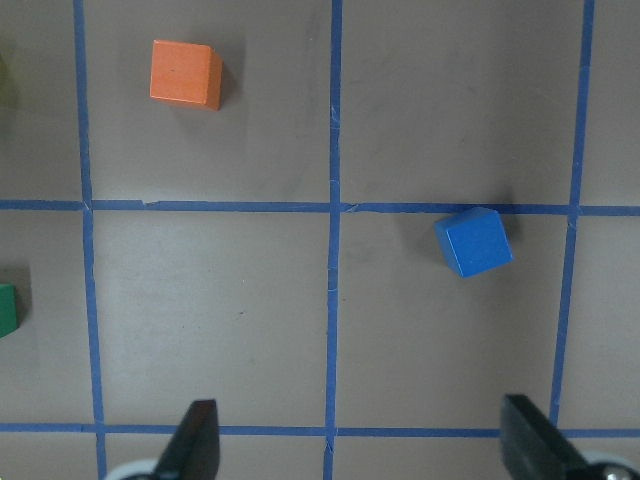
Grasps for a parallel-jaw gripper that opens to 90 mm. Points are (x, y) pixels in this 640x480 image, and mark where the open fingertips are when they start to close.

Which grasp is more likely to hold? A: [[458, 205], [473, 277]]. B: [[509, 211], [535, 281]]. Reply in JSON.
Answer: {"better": "A", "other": "misses"}

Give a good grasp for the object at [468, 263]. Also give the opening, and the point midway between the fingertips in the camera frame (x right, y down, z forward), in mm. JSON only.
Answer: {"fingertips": [[434, 253], [505, 226]], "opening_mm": 71, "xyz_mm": [139, 0, 440]}

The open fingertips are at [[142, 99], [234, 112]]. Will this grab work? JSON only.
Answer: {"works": true}

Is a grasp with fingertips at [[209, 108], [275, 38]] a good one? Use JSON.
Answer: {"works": false, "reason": "finger_hits_object"}

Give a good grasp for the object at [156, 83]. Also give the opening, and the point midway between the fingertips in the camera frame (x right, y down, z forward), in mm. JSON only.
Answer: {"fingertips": [[164, 36], [222, 118]], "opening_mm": 88, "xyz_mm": [-117, -148, 424]}

